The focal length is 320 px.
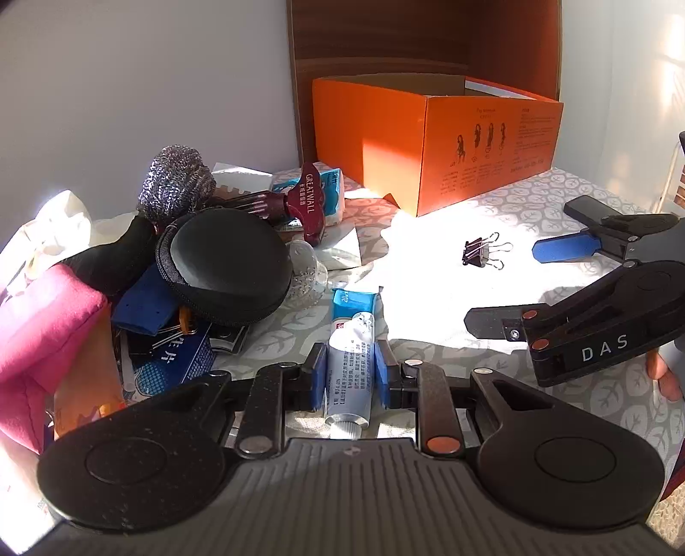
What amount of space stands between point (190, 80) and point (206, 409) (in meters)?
0.375

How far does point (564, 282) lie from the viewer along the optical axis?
0.609 feet

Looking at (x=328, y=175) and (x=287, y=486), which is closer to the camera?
(x=287, y=486)

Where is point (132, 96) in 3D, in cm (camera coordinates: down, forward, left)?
(-21.2, 25.3, 25.6)

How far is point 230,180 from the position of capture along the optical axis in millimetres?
219

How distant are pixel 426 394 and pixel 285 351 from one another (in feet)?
0.293

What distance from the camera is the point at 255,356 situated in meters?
0.148

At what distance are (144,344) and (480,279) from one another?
197 millimetres

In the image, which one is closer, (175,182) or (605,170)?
(175,182)

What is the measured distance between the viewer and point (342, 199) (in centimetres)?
21.8

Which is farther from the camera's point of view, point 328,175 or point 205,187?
point 328,175

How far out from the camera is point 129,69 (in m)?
0.233

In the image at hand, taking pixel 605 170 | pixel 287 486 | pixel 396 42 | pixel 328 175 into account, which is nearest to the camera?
pixel 287 486

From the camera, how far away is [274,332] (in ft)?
0.531

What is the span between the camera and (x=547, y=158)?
0.365 meters

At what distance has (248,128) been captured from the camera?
352 millimetres

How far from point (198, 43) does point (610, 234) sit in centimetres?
43.6

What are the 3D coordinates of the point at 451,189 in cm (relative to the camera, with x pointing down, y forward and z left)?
(-8.3, 27.7, -9.3)

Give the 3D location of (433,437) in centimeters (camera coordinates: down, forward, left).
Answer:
(3.5, 6.1, -1.8)

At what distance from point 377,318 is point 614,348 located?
0.121 meters

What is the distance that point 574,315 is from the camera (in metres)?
0.100

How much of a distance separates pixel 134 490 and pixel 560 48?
1.869 ft

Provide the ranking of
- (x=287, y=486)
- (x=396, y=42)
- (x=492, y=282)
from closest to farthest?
(x=287, y=486) → (x=492, y=282) → (x=396, y=42)
